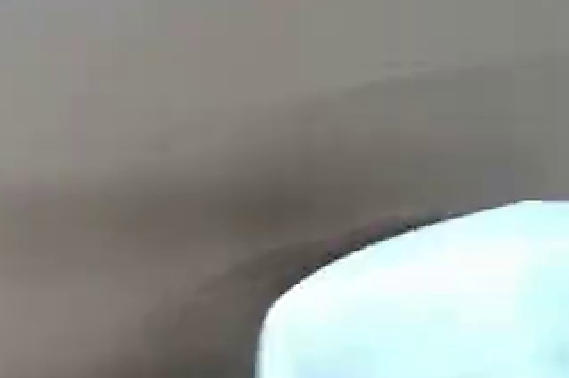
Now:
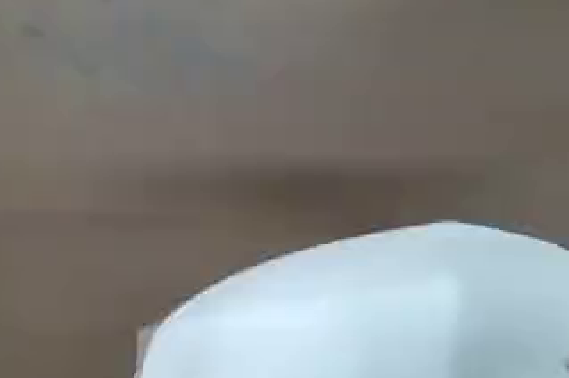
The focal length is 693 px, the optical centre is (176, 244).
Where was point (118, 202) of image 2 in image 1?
out of view
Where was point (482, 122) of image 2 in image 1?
out of view
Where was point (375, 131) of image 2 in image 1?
out of view
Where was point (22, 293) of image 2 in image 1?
out of view
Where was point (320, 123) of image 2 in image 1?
out of view
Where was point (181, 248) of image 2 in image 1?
out of view
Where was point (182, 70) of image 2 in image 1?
out of view
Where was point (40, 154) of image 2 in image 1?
out of view
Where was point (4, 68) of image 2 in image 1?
out of view
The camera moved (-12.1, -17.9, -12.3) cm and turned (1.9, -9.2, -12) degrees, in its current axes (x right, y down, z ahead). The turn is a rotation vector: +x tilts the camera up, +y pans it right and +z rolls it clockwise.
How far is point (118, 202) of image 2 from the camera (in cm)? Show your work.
Same point in image 1: out of view, so can't triangulate
Depth by eye ~ 33.8 cm
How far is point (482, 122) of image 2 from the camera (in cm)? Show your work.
Same point in image 1: out of view, so can't triangulate
Depth by eye ~ 31.2 cm
